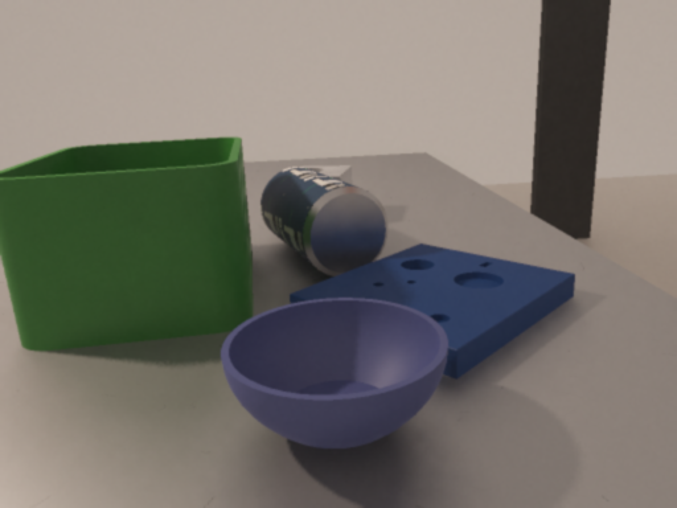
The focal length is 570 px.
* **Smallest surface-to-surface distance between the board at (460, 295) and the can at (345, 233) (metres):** 0.009
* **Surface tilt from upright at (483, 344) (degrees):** 0
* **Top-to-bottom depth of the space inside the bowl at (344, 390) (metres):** 0.032
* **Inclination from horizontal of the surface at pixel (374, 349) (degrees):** 54
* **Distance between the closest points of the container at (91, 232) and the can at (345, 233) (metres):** 0.015
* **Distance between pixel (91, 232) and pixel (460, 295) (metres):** 0.207
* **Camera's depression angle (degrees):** 17
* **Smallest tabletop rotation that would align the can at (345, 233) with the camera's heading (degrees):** 22
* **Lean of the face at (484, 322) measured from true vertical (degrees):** 89
